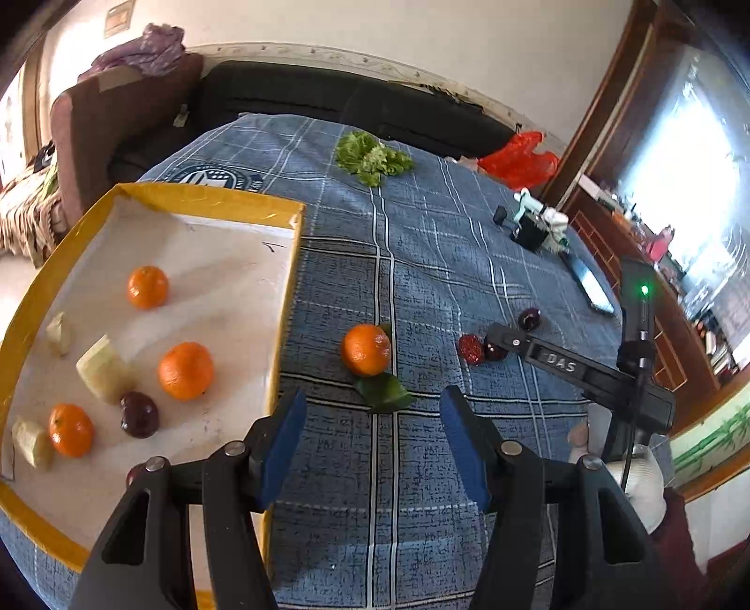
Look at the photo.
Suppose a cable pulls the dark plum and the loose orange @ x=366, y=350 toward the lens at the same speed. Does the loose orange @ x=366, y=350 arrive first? no
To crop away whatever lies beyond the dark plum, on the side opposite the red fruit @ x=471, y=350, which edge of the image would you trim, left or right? left
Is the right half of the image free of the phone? no
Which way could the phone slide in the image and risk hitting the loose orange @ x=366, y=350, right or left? left
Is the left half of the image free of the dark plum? no
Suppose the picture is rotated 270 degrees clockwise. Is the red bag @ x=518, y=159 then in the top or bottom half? top
